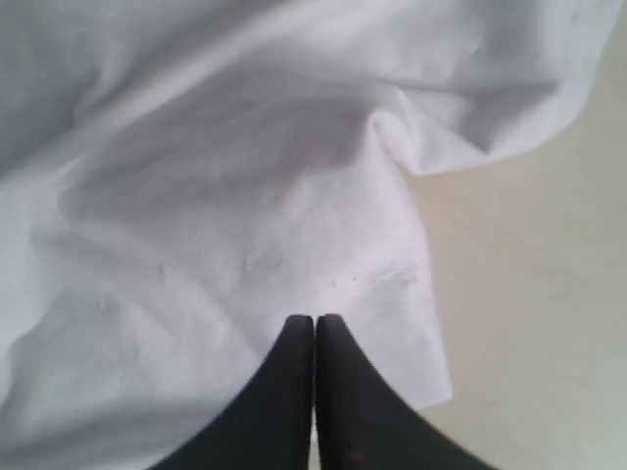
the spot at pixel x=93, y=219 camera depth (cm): 20.6
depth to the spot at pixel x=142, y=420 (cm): 20.5
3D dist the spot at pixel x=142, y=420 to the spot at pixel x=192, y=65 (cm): 15.3
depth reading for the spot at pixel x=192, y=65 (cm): 21.1
